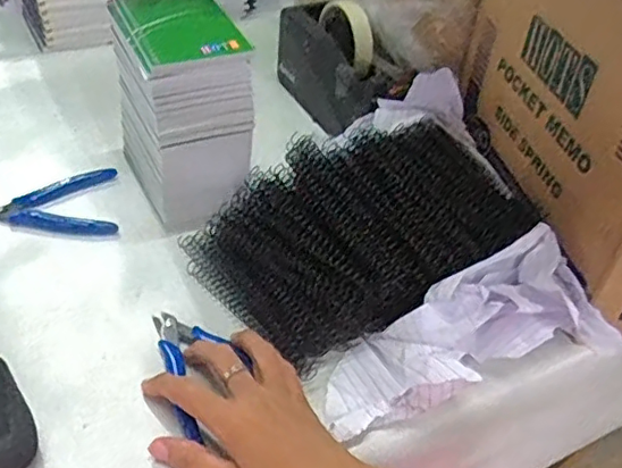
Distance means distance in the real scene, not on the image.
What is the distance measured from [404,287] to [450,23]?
0.977 ft

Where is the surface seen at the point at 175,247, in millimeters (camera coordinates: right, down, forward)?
(-116, 11, 546)

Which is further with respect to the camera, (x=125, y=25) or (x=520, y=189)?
(x=520, y=189)

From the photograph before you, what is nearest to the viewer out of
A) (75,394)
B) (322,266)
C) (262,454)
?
(262,454)

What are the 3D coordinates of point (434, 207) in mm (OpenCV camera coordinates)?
(98, -21, 512)

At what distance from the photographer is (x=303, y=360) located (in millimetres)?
461

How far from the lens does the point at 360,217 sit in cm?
49.9

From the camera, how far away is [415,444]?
1.491ft

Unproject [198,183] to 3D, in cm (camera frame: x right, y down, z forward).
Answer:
(-9.6, -4.3, 54.2)

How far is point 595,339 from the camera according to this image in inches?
18.66

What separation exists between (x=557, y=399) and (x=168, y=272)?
33.9 cm

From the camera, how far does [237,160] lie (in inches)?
21.41

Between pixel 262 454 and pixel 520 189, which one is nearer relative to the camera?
pixel 262 454

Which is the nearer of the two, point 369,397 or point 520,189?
point 369,397

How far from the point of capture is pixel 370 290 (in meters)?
0.470

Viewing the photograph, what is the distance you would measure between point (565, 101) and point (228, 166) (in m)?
0.271

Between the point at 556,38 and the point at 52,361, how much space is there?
443 millimetres

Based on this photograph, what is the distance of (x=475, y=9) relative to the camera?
2.000 ft

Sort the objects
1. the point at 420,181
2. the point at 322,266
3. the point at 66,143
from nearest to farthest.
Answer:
the point at 322,266 < the point at 420,181 < the point at 66,143

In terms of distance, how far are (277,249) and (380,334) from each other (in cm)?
10.1

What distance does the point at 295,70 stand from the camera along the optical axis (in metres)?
0.711

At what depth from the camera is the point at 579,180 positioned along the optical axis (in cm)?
48.3

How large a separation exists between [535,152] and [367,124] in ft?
0.463
